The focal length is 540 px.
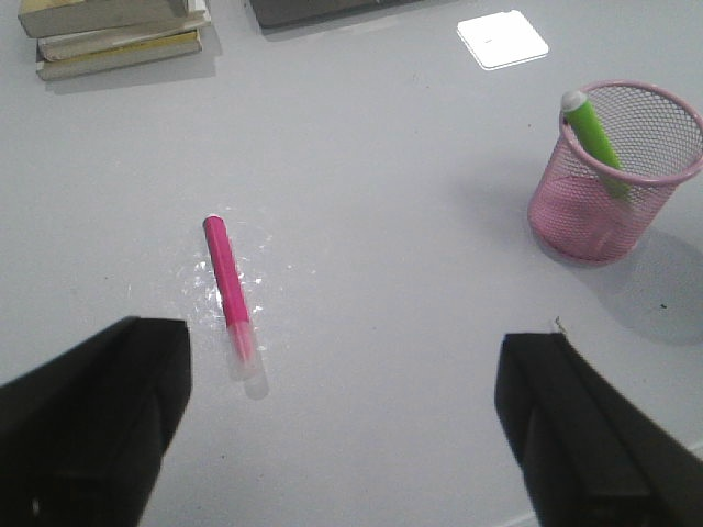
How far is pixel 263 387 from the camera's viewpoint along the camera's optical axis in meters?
0.348

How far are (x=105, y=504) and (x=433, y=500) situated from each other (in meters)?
0.278

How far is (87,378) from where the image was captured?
85mm

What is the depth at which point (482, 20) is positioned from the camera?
0.551m

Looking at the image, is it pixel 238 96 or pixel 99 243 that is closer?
pixel 99 243

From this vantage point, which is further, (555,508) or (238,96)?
(238,96)

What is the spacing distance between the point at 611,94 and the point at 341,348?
0.245 m

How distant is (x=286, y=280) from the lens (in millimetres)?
390

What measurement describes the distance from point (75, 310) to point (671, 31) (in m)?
0.591

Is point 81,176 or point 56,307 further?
point 81,176

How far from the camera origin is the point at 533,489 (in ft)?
0.291

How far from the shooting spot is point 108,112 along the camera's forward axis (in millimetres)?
486

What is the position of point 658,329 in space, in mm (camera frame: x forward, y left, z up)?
(366, -206, -61)

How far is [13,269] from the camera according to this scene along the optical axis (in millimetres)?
398

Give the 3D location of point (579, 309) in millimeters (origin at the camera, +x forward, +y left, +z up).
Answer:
(375, -157, -48)

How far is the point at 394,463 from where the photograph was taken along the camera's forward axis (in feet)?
1.056

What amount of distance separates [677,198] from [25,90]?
57.3cm

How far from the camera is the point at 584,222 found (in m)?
0.362

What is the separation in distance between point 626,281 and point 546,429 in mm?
345

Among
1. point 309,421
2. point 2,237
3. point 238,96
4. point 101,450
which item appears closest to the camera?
point 101,450

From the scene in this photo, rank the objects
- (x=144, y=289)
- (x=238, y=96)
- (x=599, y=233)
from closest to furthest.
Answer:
(x=599, y=233) < (x=144, y=289) < (x=238, y=96)

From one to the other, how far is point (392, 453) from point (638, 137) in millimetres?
265

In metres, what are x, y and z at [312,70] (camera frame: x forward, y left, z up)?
(0.513, 0.038, 0.160)
